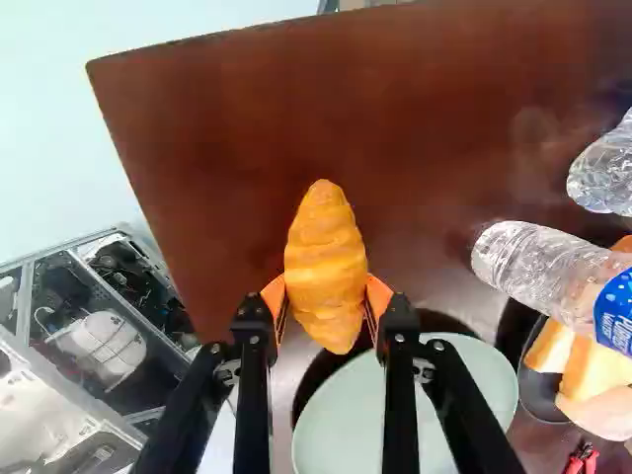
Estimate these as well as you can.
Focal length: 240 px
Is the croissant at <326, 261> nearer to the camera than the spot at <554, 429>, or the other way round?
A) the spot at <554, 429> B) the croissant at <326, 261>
B)
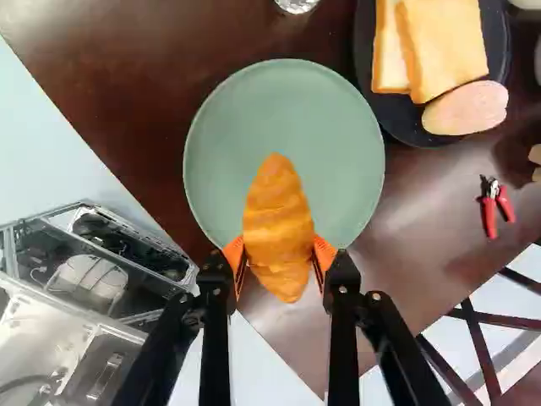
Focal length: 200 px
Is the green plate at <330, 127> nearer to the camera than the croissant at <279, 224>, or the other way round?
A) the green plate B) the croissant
B)
